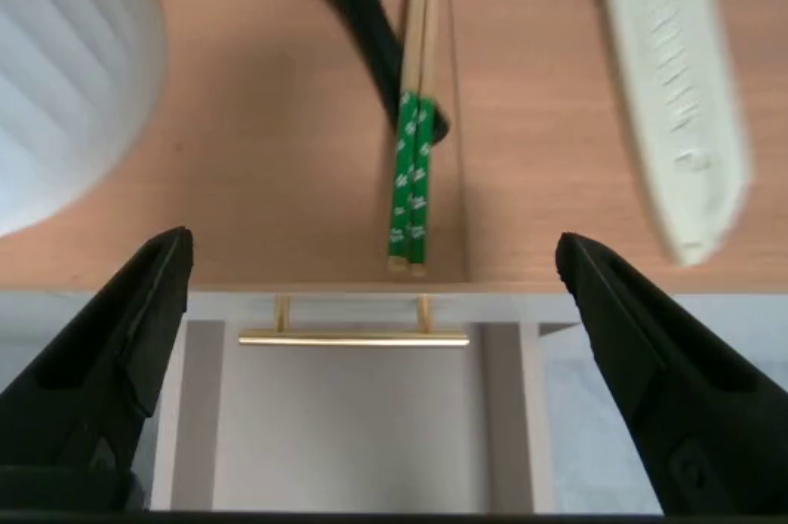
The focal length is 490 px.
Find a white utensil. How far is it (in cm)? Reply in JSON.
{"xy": [679, 125], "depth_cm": 23.0}
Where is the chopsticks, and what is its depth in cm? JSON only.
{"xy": [412, 154], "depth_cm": 21.3}
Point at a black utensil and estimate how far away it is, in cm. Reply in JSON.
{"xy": [368, 51], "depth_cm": 23.6}
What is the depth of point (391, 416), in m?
0.58
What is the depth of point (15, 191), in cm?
17.8
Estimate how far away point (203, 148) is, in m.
0.23
